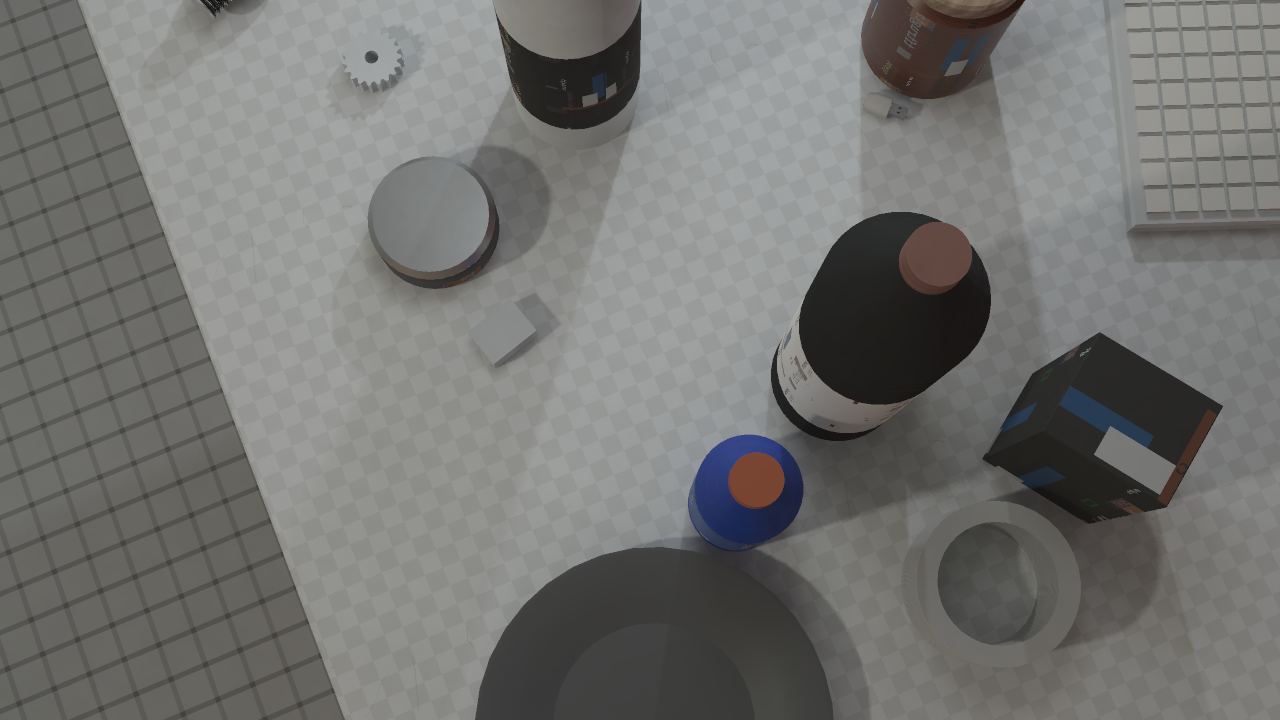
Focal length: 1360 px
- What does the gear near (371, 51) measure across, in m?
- 0.041 meters
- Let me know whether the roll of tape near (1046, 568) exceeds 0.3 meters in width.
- No
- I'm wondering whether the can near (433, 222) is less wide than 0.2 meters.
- Yes
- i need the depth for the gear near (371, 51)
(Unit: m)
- 0.944 meters
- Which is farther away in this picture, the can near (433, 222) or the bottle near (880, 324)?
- The can
